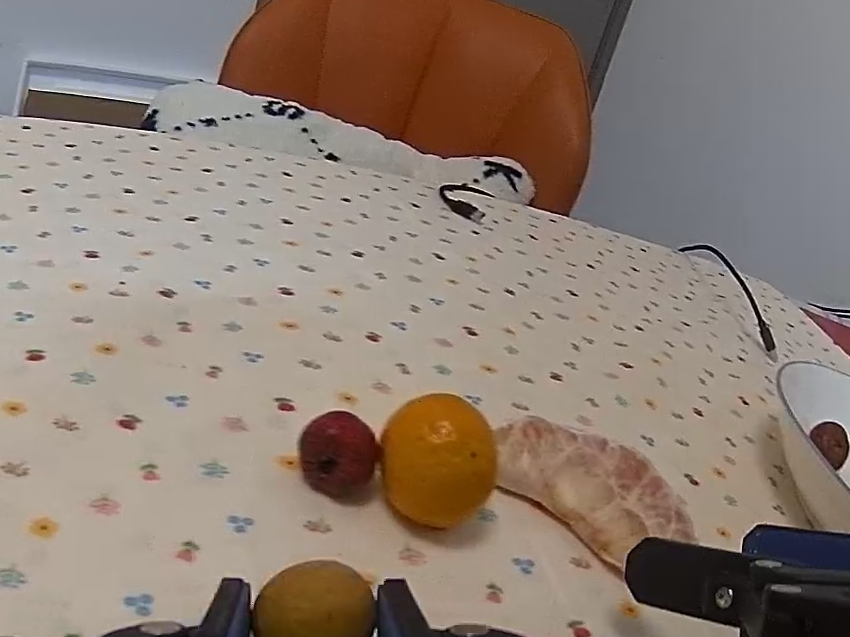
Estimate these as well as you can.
Operator: After turning this image a quarter turn counterclockwise, is the red fruit at [335, 454] below or above the peeled pomelo segment?
Robot: below
Operator: Would denying that the peeled pomelo segment is to the left of the red fruit at [335, 454] be a mistake?
Robot: no
Operator: A time-of-flight sensor at the camera times light round trips. Which gives the shorter round trip: the small yellow-brown fruit at [313, 614] or the peeled pomelo segment?
Robot: the small yellow-brown fruit
